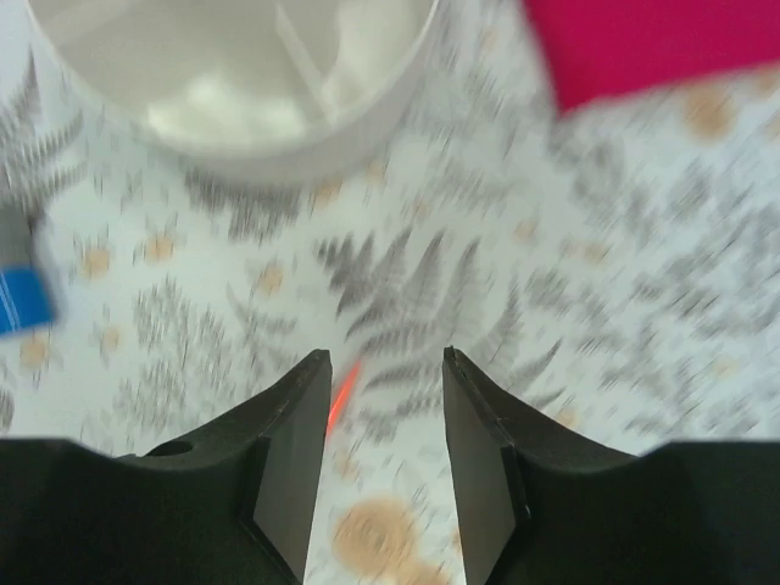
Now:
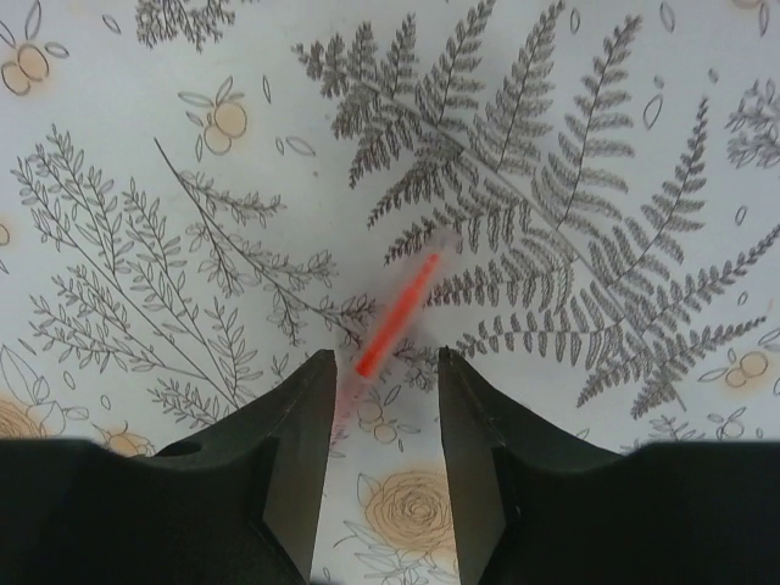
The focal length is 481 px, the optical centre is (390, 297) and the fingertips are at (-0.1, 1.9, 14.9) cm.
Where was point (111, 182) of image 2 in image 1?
[195, 306]
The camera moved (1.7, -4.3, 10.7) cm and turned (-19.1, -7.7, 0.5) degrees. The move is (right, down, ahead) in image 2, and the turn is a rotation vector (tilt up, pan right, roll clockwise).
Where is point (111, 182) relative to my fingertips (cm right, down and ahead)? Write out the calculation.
Match in image 1: (195, 306)
Lens distortion: small
Without the rotation = (195, 306) rotated by (19.1, 7.7, -0.5) degrees = (259, 145)
Disparity in x = 259 − 111 = 148 px
Pixels from centre = 259 − 390 = -131 px
Depth = (focal length × move right − pixels from centre × move ahead) / disparity = (481 × 1.7 − (-131) × 10.7) / 148 = (817.7 − (-1401.7)) / 148 = 2219.4 / 148 = 15.0 cm
Right of the camera ≈ -8.8 cm
Down from the camera ≈ -3.7 cm
From the fingertips = (right, down, depth) − fingertips = (-8.8, -3.7, 15.0) − (-0.1, 1.9, 14.9) = (-8.7, -5.6, 0.1) cm
Between the fingers? no
